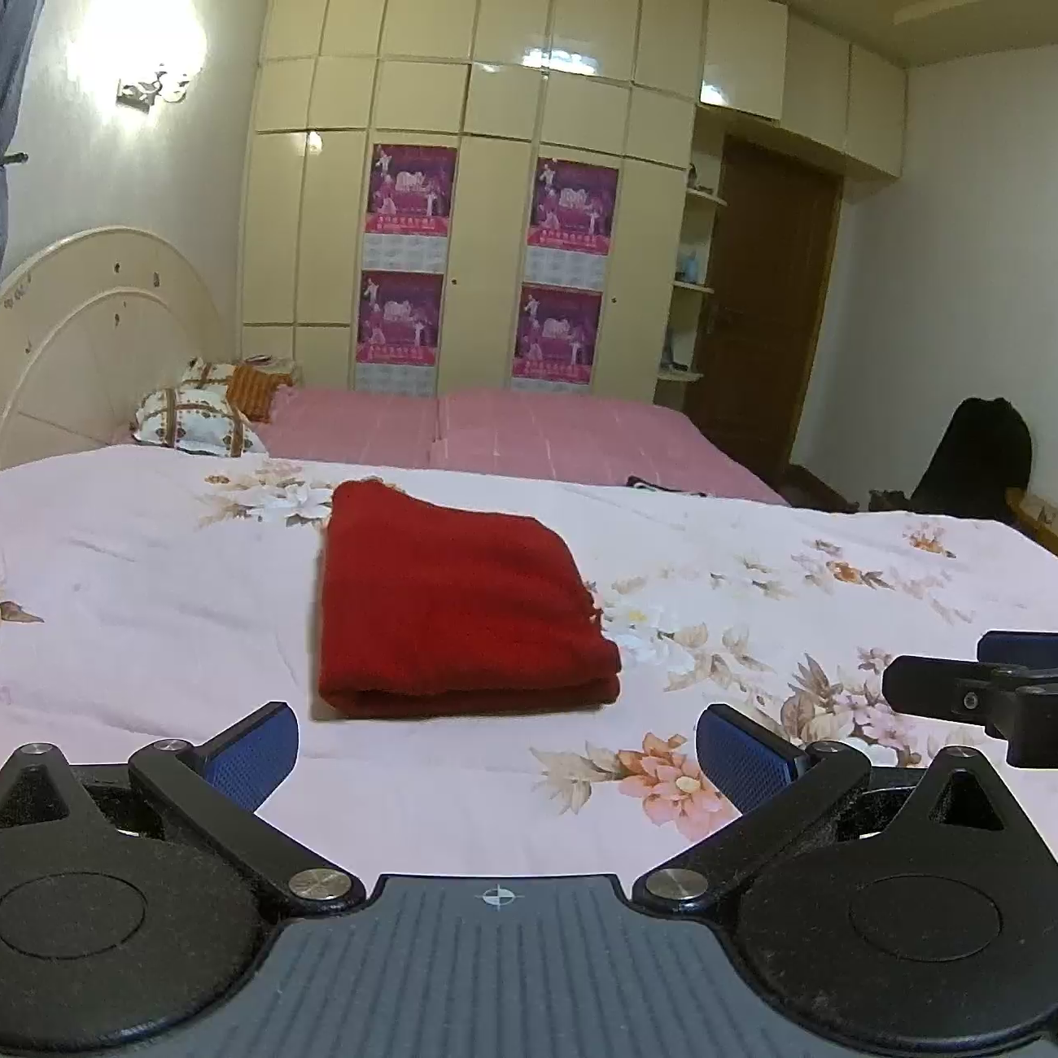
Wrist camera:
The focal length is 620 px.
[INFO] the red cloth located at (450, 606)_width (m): 0.21
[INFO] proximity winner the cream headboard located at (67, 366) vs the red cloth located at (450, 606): red cloth
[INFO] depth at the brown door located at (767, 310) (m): 3.23
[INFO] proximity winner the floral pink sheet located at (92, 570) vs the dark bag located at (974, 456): floral pink sheet
